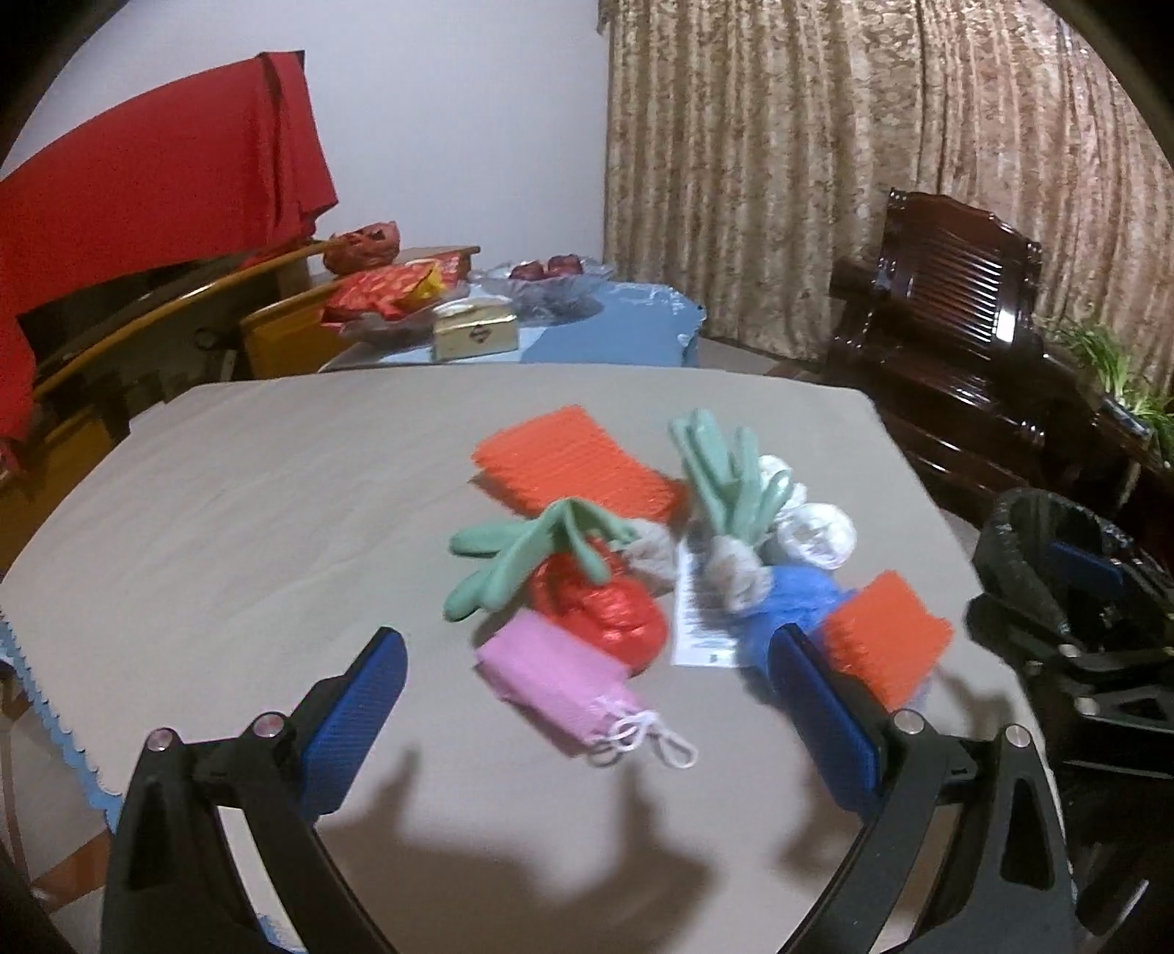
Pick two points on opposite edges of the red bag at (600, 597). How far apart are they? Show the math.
Actual size ≈ 8.0 cm
Opposite edges: (544, 561), (666, 639)
Size in the image = sqrt((666 - 544)^2 + (639 - 561)^2) = 145 px
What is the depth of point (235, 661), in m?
0.217
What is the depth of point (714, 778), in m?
0.179
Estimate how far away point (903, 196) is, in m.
1.120
